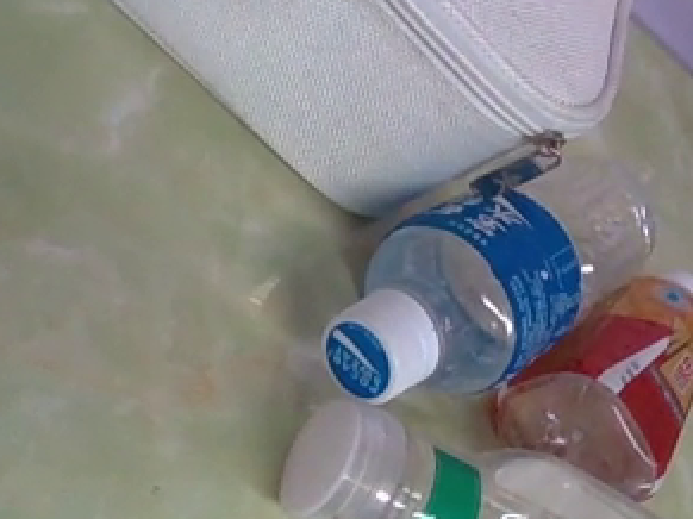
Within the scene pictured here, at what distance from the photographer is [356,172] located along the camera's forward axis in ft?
1.052

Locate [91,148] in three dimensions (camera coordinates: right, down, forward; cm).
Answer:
(-7.5, -3.3, 28.1)

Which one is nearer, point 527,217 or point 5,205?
point 5,205

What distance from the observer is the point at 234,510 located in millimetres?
275

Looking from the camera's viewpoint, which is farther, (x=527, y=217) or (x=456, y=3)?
(x=527, y=217)

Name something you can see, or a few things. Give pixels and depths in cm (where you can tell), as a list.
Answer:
- green band [439, 517]
- blue-labelled bottle [482, 289]: 29.3 cm
- squat red-orange bottle [613, 377]: 32.7 cm

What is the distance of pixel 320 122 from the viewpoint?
30.7cm

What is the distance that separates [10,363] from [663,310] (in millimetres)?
248

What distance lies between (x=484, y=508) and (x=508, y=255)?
78 mm

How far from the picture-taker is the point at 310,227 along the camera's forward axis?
33.0 cm

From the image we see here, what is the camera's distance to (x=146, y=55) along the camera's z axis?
0.305 meters

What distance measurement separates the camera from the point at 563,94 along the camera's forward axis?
28.8 centimetres

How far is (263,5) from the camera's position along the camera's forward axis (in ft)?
0.917

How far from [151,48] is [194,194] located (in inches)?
2.00

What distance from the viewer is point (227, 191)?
310 millimetres

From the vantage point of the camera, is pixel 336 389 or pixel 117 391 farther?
pixel 336 389

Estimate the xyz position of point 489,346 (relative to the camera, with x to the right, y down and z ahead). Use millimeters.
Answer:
(45, 27, 296)
